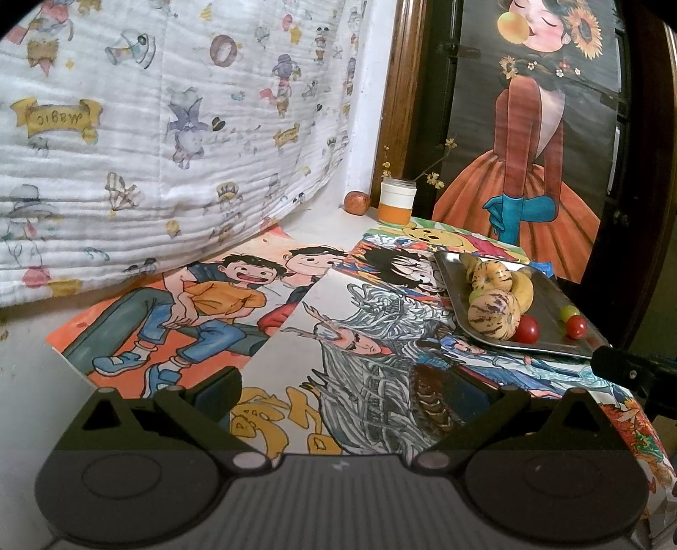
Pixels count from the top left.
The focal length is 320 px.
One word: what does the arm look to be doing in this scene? Picking
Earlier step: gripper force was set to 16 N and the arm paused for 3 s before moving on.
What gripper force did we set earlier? The gripper force was set to 16 N.
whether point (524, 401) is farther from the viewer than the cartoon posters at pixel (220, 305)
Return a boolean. False
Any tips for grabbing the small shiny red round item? Grip gently, it may roll or bruise
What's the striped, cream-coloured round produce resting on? The metal tray
